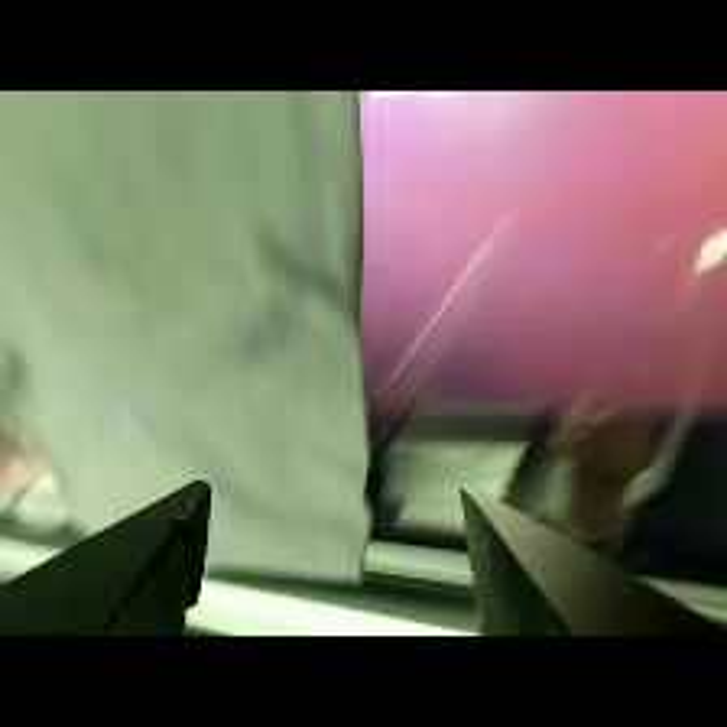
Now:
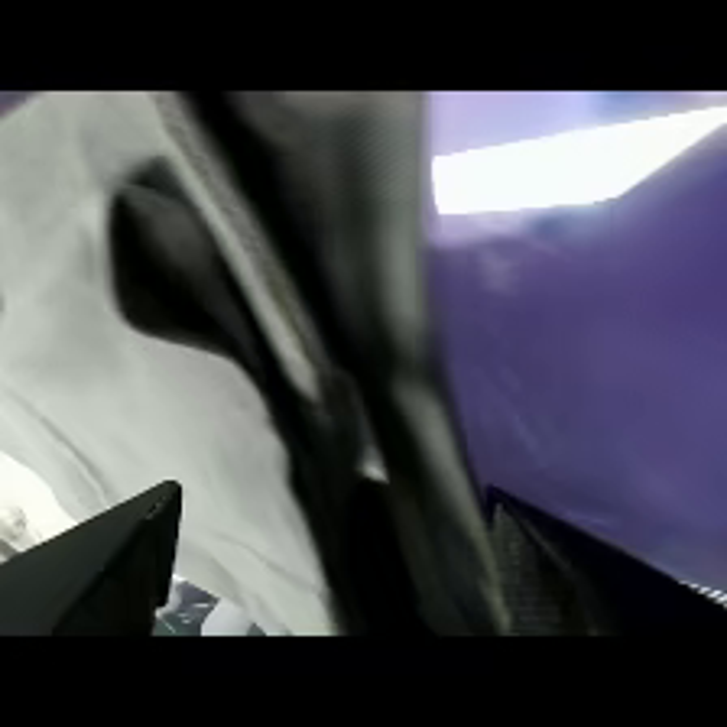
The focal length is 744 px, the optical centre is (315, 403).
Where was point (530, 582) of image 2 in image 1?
on the gripper
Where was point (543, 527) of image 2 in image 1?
on the gripper
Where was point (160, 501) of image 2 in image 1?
on the gripper
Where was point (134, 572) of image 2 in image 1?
on the gripper
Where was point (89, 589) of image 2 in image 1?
on the gripper
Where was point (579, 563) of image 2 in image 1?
on the gripper
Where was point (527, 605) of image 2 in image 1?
on the gripper
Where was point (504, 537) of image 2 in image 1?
on the gripper
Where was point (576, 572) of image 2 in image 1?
on the gripper
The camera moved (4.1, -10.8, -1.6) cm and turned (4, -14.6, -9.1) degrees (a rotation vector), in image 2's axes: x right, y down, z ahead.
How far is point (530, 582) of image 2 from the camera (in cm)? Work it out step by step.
In image 1: it moves with the camera, so can't triangulate
Depth by eye: about 13.9 cm
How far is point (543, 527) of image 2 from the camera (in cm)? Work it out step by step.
In image 1: it moves with the camera, so can't triangulate
Depth by eye: about 13.9 cm
